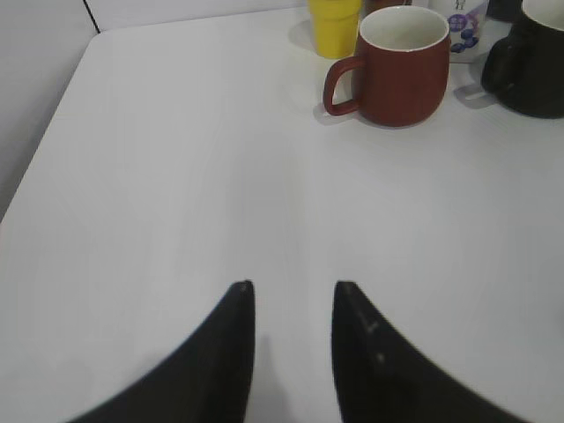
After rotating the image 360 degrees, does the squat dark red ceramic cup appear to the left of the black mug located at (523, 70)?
Yes
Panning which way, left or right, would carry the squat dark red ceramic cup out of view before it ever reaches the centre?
Left
